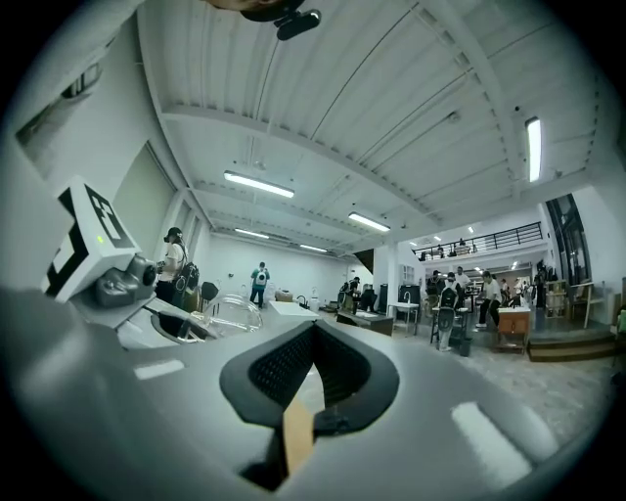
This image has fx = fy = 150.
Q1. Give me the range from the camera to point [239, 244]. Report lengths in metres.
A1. 4.74 meters

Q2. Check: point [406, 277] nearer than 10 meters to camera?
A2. Yes

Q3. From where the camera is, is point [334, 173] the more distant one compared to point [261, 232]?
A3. No

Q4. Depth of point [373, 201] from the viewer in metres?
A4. 2.71 meters

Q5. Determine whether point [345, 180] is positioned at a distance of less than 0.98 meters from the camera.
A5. No

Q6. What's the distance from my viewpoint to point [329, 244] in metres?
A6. 5.05 meters

